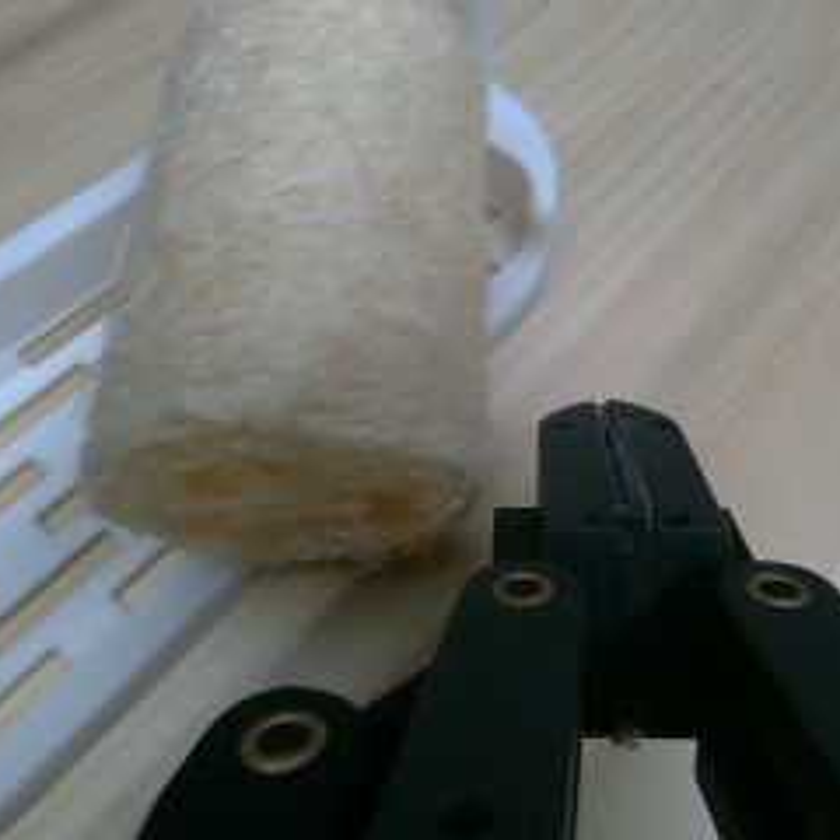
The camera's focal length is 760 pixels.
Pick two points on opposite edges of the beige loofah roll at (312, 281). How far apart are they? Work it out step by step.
Actual size ~ 4.2 cm
Edges: (124, 281), (484, 281)
Size in the image = 484 - 124 = 360 px
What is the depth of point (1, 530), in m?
0.114
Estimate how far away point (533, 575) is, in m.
0.072
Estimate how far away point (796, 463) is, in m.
0.135
